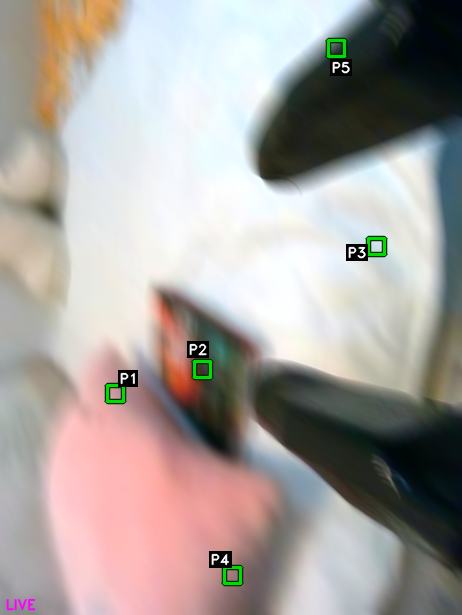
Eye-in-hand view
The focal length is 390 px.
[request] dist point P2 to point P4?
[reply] 19.2 cm
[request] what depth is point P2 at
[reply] 42.3 cm
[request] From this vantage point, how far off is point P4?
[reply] 28.3 cm
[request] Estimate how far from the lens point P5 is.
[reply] 6.3 cm
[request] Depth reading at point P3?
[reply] 28.9 cm
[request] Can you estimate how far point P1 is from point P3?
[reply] 34.8 cm
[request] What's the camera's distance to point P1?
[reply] 47.8 cm
